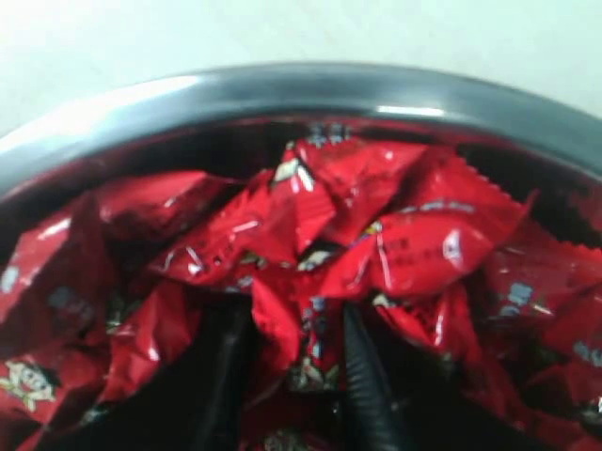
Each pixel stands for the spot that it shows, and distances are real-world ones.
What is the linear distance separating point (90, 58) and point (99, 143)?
42 millimetres

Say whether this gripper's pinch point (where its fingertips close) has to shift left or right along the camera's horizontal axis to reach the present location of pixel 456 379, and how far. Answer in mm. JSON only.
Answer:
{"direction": "right", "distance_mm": 33}

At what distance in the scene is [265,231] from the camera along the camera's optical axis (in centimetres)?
8.7

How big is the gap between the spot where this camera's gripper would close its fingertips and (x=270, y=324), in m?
0.03

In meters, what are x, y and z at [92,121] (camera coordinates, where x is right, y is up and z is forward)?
(-0.034, 0.014, 0.077)

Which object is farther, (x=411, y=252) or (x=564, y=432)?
(x=564, y=432)

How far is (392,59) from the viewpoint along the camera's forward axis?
10.7 centimetres

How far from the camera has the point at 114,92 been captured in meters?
0.08

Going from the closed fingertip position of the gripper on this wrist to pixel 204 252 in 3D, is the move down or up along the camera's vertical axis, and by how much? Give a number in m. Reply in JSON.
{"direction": "up", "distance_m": 0.022}

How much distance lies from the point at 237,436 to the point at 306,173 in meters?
0.06

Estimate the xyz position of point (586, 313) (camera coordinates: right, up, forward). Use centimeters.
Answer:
(6.2, -2.3, 10.1)

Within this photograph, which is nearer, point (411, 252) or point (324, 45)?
point (411, 252)

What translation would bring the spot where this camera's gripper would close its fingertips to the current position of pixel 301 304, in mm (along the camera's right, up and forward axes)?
(1, 11, -24)

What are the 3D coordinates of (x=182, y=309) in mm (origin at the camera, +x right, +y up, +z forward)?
(-25, -23, 101)

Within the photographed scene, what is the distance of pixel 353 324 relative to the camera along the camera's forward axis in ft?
0.33

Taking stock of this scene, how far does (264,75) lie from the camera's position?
2.89 inches

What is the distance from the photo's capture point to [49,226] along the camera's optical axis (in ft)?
0.29

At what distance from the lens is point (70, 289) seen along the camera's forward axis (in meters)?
0.09

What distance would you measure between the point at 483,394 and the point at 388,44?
80 mm

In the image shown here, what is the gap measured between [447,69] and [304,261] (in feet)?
0.18

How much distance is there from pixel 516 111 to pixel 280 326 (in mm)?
59

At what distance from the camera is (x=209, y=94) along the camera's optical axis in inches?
2.94

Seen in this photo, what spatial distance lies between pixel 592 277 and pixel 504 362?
0.096 feet

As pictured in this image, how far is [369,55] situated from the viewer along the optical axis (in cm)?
10.7

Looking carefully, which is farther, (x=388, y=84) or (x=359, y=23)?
(x=359, y=23)
